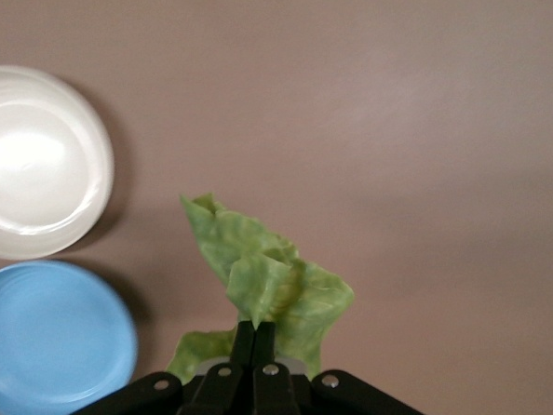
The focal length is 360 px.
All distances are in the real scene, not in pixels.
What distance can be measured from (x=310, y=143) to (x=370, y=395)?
0.32 metres

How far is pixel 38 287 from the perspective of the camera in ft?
1.32

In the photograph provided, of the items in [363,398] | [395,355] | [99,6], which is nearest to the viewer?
[363,398]

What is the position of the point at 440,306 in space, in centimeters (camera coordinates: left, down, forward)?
(-19.7, 11.9, 42.7)

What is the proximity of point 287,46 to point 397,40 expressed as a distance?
119mm

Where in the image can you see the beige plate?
(36,161)

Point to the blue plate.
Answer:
(46,341)

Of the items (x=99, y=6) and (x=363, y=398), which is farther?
(x=99, y=6)

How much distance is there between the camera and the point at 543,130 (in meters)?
0.40

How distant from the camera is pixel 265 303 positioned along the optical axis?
0.15 metres

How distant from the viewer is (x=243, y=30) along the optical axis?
0.38 m

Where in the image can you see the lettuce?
(264,285)

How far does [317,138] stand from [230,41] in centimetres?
13.8

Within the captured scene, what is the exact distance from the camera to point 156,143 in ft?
1.29

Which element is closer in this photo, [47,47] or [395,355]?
[47,47]

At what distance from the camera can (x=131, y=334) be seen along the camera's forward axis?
0.40 metres

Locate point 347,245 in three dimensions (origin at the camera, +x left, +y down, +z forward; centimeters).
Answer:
(-8.2, 4.3, 41.4)

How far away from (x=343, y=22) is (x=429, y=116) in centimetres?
13.9

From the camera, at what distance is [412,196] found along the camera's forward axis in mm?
408

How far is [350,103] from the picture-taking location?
1.288 ft
